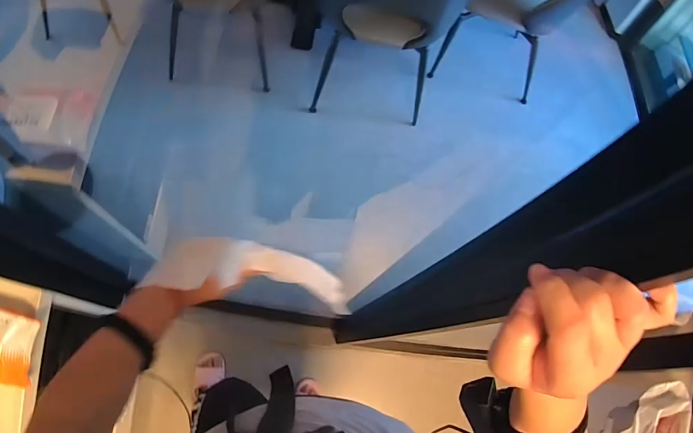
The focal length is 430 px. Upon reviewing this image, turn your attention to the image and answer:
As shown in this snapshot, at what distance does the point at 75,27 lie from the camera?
4.918ft

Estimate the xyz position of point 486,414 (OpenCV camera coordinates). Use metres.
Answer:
(0.125, 0.165, 0.331)

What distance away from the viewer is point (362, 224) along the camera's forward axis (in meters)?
1.389

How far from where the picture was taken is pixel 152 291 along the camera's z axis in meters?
0.442

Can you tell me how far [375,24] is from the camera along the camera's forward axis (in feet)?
3.868

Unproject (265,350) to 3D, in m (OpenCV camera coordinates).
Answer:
(-0.242, 0.409, 1.265)

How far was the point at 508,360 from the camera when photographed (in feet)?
0.702

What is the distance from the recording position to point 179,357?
116.8 centimetres

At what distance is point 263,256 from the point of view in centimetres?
46.4

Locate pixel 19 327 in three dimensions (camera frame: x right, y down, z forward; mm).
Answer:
(-486, 163, 497)

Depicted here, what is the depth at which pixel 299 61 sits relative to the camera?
161.1cm

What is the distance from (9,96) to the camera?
2.004 feet
